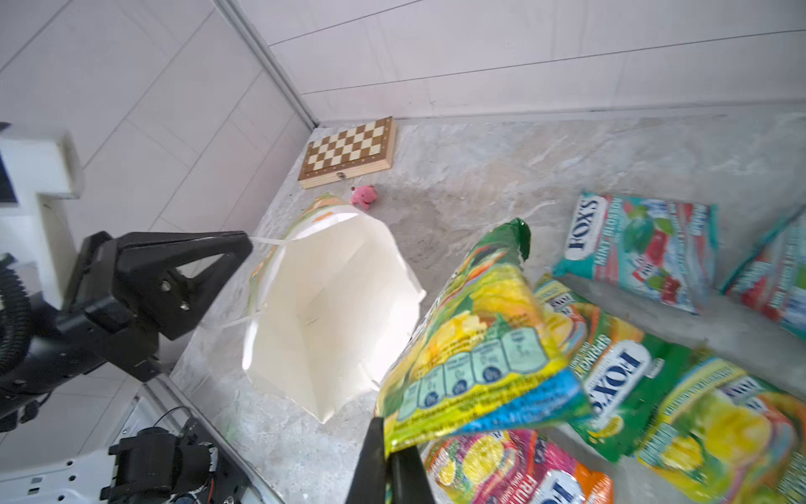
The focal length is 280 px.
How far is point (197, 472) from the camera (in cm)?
45.5
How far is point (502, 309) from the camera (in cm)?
7.8
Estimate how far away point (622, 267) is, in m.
0.335
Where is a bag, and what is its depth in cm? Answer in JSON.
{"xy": [639, 244], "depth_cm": 34.2}
